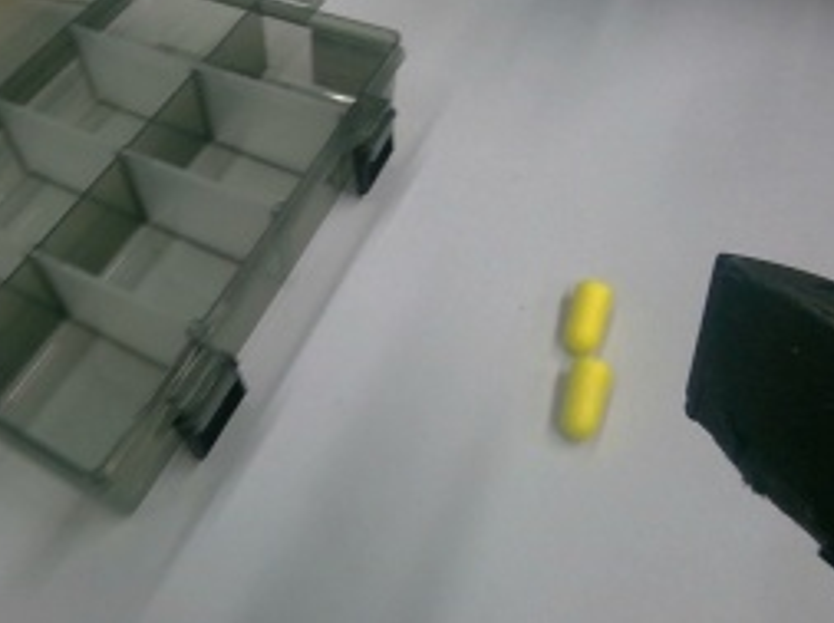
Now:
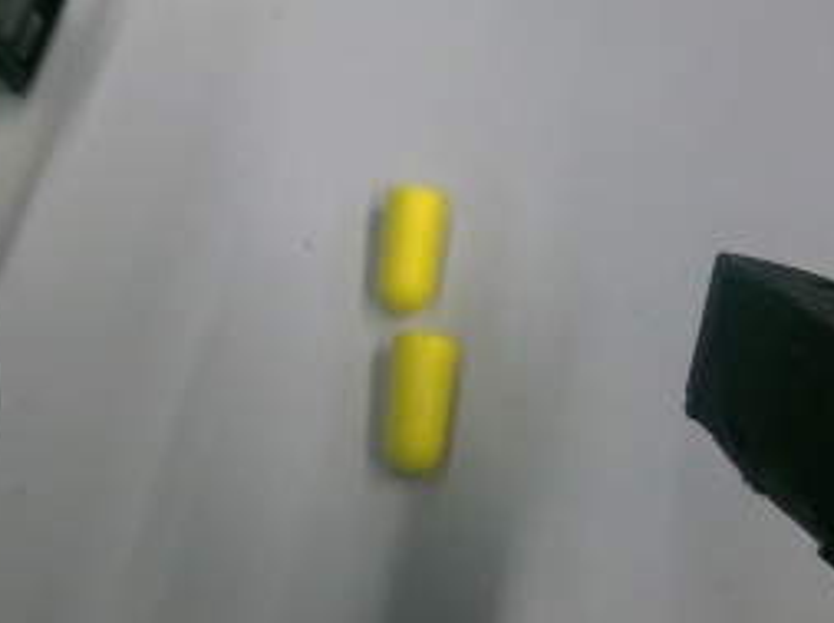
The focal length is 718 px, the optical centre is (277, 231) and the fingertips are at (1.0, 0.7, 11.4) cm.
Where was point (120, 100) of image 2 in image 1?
[415, 210]
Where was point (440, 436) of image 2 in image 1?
[596, 420]
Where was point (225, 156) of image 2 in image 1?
[477, 250]
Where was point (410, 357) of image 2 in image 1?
[583, 370]
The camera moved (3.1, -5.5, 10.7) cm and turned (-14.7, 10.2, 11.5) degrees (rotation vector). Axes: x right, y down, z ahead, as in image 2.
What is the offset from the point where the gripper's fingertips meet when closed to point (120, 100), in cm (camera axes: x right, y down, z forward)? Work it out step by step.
Same point in image 1: (415, 210)
Lens distortion: small
With the camera's turn undone = (415, 210) rotated by (14.7, -10.2, -11.5) degrees = (263, 7)
Disparity in x = 263 - 120 = 143 px
Pixels from centre = 263 - 277 = -14 px
Depth = (focal length · move right - pixels from centre · move ahead) / disparity = (718 · 3.1 - (-14) · 10.7) / 143 = (2225.8 - (-149.8)) / 143 = 2375.6 / 143 = 16.6 cm
Right of the camera = (x - centre x) · depth / focal length = (120 - 277) · 16.6 / 718 = -3.6 cm
Down from the camera = (y - centre y) · depth / focal length = (100 - 231) · 16.6 / 718 = -3.0 cm
From the fingertips = (right, down, depth) - fingertips = (-3.6, -3.0, 16.6) - (1.0, 0.7, 11.4) = (-4.6, -3.7, 5.2) cm
Is that point where the fingertips would close? no
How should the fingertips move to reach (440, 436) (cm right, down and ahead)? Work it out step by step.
Same point in image 1: (596, 420)
Lens distortion: small
With the camera's turn undone = (596, 420) rotated by (14.7, -10.2, -11.5) degrees = (458, 178)
Disparity in y = 178 - 436 = -258 px
Pixels from centre = 178 - 231 = -53 px
Depth = (focal length · move down - pixels from centre · move ahead) / disparity = (718 · (-5.5) - (-53) · 10.7) / (-258) = (-3949 - (-567.1)) / (-258) = -3381.9 / (-258) = 13.1 cm
Right of the camera = (x - centre x) · depth / focal length = (440 - 277) · 13.1 / 718 = 3.0 cm
Down from the camera = (y - centre y) · depth / focal length = (436 - 231) · 13.1 / 718 = 3.7 cm
From the fingertips = (right, down, depth) - fingertips = (3.0, 3.7, 13.1) - (1.0, 0.7, 11.4) = (2.0, 3.0, 1.7) cm
Is that point where the fingertips would close? no
